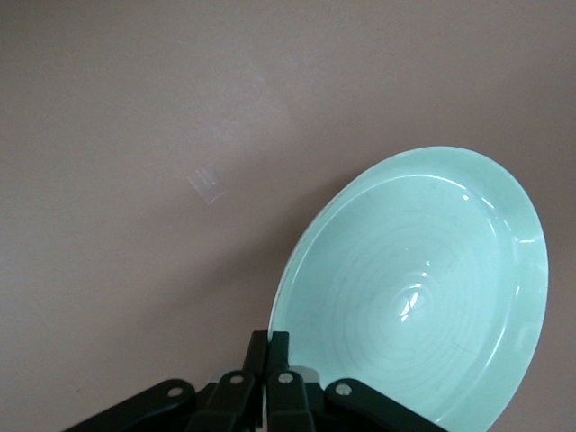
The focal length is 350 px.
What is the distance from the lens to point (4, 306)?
0.321m

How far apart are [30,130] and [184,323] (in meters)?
0.214

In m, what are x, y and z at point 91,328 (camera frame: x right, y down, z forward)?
(-0.191, 0.105, 0.332)

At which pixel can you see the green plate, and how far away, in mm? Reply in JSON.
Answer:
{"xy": [424, 287], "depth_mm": 192}

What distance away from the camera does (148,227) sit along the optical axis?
1.027 ft

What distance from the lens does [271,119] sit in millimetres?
299

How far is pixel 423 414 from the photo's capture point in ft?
0.683

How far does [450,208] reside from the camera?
18.7cm

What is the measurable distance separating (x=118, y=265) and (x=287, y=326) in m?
0.218

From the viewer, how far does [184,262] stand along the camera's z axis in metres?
0.323

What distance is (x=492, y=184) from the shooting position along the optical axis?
18.5 centimetres

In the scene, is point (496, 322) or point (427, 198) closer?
point (427, 198)

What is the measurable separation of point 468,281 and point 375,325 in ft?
0.204

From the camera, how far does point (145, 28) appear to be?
276 mm

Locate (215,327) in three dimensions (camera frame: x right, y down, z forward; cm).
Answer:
(-7.3, 10.5, 34.0)

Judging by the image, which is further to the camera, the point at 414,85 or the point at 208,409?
the point at 414,85

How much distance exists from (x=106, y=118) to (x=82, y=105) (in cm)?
2.1
